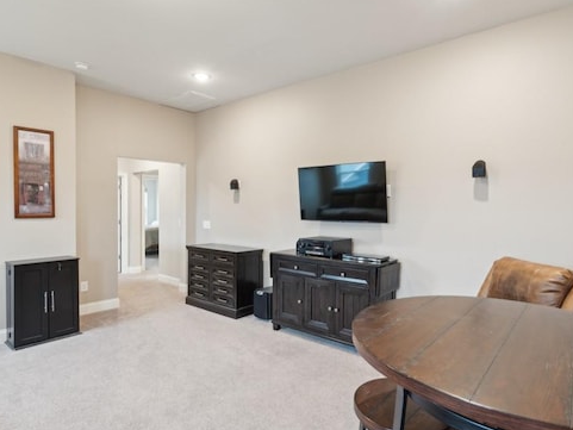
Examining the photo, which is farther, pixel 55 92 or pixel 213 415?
pixel 55 92

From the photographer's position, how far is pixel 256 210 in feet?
16.7

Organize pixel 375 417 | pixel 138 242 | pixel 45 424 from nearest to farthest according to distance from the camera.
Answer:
pixel 375 417
pixel 45 424
pixel 138 242

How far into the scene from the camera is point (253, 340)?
3840 millimetres

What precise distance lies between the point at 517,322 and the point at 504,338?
0.27 meters

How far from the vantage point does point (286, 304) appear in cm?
407

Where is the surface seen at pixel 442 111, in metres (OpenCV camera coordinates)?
(1.49, -0.98, 3.33)

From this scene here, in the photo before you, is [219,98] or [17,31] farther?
[219,98]

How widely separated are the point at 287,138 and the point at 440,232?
227 centimetres

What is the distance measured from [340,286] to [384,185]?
1.11m

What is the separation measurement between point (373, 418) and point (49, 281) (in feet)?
12.2

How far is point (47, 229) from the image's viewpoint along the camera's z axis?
411cm

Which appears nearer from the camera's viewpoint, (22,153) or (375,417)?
(375,417)

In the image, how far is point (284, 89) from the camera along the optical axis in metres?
4.69

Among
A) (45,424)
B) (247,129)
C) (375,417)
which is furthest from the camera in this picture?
(247,129)

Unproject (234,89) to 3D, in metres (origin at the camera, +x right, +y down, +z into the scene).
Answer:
(-0.69, -1.68, 4.83)

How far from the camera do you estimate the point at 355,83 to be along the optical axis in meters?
3.97

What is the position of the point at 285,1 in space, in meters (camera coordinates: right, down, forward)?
(0.00, -1.62, 2.71)

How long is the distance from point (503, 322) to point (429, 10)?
2432 millimetres

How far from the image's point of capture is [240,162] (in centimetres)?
530

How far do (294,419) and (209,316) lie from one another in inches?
100

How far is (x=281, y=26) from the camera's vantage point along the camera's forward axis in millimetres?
3098

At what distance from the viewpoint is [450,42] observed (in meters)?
3.26
